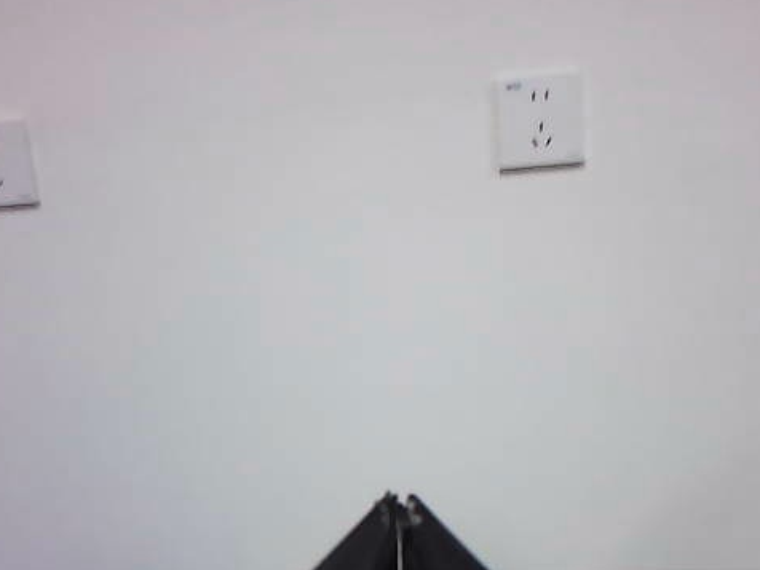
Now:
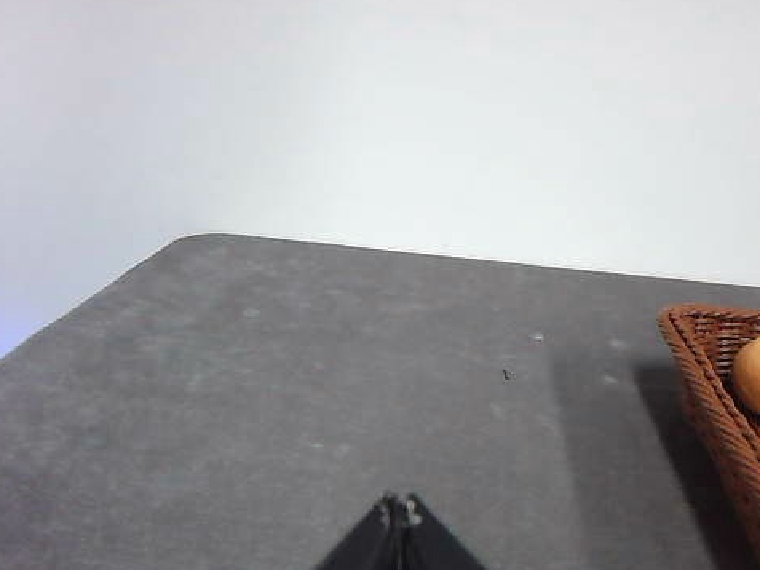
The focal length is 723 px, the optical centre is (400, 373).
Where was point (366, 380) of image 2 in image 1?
out of view
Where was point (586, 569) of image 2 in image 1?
out of view
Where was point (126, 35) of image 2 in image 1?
[145, 447]
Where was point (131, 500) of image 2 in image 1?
out of view
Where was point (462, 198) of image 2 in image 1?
hidden
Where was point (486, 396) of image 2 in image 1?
out of view
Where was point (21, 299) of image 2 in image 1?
out of view
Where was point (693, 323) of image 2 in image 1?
out of view
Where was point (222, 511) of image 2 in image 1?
out of view
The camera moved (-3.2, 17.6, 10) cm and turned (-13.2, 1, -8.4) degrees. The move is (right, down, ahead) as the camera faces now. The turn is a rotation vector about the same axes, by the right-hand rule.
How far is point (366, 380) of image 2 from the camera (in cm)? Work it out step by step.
In image 1: out of view, so can't triangulate
Depth: about 49.8 cm
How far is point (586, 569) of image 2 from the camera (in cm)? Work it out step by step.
In image 1: out of view, so can't triangulate
Depth: about 34.3 cm
